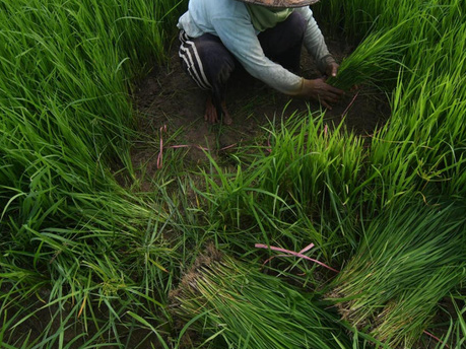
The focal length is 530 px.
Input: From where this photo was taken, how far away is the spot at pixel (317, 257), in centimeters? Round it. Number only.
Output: 151
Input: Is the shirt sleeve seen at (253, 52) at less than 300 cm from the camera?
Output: Yes.
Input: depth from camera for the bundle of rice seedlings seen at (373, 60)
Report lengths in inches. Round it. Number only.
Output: 73
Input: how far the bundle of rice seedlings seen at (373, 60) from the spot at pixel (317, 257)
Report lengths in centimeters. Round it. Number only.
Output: 73
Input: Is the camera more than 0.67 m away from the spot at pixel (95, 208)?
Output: Yes.
